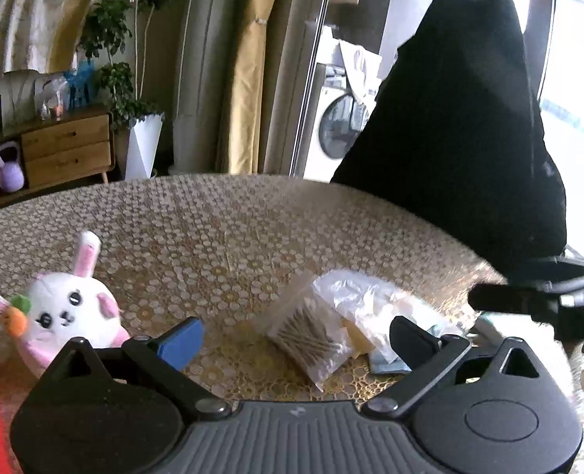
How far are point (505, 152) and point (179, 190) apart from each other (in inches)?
28.51

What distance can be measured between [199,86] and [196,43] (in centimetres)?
24.9

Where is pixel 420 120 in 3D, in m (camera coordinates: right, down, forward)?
(0.315, -0.290, 0.634)

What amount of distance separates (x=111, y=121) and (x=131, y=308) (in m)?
1.376

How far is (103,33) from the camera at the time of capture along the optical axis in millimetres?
956

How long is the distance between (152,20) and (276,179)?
140.3 cm

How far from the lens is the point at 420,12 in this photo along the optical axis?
173.8 cm

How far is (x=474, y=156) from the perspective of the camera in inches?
22.68

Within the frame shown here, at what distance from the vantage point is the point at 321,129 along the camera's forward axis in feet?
5.609

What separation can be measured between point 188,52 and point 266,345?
1562 mm

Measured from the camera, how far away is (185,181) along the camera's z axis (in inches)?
21.37

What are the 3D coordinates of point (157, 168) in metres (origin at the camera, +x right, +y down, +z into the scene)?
(-0.844, -0.437, 1.676)

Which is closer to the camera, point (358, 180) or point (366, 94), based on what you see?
point (358, 180)

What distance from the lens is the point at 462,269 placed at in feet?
1.433

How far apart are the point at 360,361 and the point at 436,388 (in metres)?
0.220

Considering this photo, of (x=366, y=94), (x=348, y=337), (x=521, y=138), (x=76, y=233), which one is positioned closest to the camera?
(x=348, y=337)

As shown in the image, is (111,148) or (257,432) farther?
(111,148)

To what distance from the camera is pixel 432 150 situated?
0.625m

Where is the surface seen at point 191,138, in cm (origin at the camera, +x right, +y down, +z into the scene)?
(-56.9, -56.4, 153.6)

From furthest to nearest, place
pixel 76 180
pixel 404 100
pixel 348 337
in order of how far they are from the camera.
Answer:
pixel 76 180
pixel 404 100
pixel 348 337

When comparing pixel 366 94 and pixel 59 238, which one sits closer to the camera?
pixel 59 238

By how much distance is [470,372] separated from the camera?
7.2 cm

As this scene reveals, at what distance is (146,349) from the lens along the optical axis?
0.275 feet
